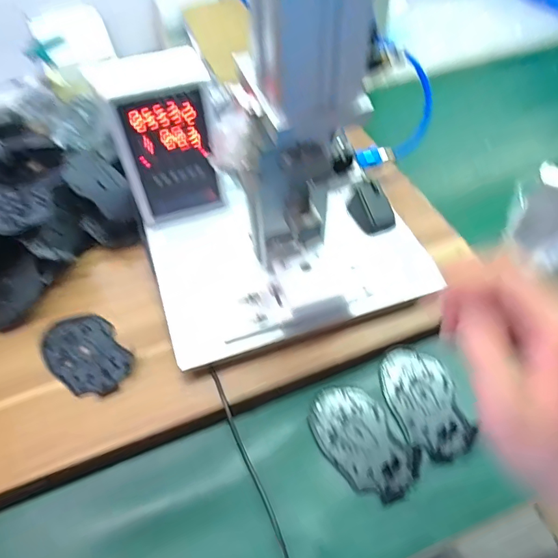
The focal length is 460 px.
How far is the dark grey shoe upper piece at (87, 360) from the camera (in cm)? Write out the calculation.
Edge pixels: (59, 320), (111, 393)
Actual span ~ 9.6 cm
Apparent span = sqrt((111 - 59)**2 + (393 - 320)**2) = 90 px
Distance from the camera = focal length * actual span / apparent span = 460 * 9.6 / 90 = 49.1 cm
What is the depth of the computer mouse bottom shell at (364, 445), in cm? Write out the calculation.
Edge pixels: (316, 395), (404, 496)
Actual span ~ 13.2 cm
Apparent span = sqrt((404 - 316)**2 + (496 - 395)**2) = 134 px
Distance from the camera = focal length * actual span / apparent span = 460 * 13.2 / 134 = 45.3 cm
